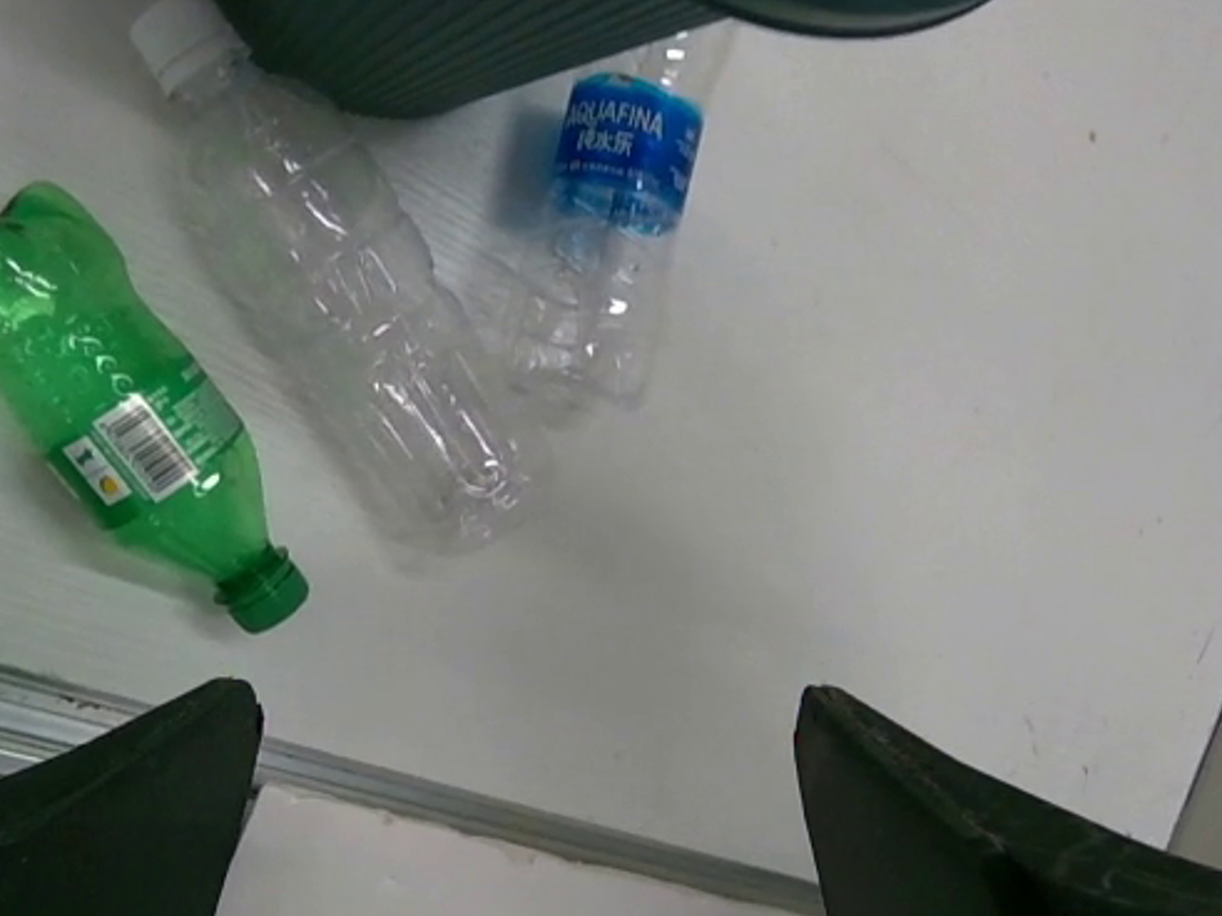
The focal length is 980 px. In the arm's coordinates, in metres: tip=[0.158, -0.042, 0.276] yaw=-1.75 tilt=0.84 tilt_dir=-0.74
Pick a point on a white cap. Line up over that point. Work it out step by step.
White cap: at (185, 36)
Going straight down, the gripper lands at: (219, 534)
Gap right in the picture ≈ 0.001 m
Gap up in the picture ≈ 0.162 m
Picture right, in the arm's axes = (cos(yaw), sin(yaw)) = (cos(-1.75), sin(-1.75)) = (-0.178, -0.984)
Picture up, in the arm's axes = (-sin(yaw), cos(yaw)) = (0.984, -0.178)
Move = gap right × picture right + gap up × picture up = 0.001 × (-0.178, -0.984) + 0.162 × (0.984, -0.178) = (0.159, -0.030) m
Goal = tip + move = (0.158, -0.042) + (0.159, -0.030) = (0.317, -0.072) m
Distance to move = √(0.159² + (-0.030)²) = 0.162 m
Lined up to begin with (within 0.02 m)? 0.162 ≥ 0.02, so no
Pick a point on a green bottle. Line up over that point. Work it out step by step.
Green bottle: at (23, 292)
Going straight down, the gripper lands at: (219, 534)
Gap right in the picture ≈ -0.053 m
Gap up in the picture ≈ 0.078 m
Picture right, in the arm's axes = (cos(yaw), sin(yaw)) = (cos(-1.75), sin(-1.75)) = (-0.178, -0.984)
Picture up, in the arm's axes = (-sin(yaw), cos(yaw)) = (0.984, -0.178)
Move = gap right × picture right + gap up × picture up = -0.053 × (-0.178, -0.984) + 0.078 × (0.984, -0.178) = (0.086, 0.038) m
Goal = tip + move = (0.158, -0.042) + (0.086, 0.038) = (0.244, -0.004) m
Distance to move = √(0.086² + 0.038²) = 0.094 m
Lined up to begin with (within 0.02 m)? 0.094 ≥ 0.02, so no
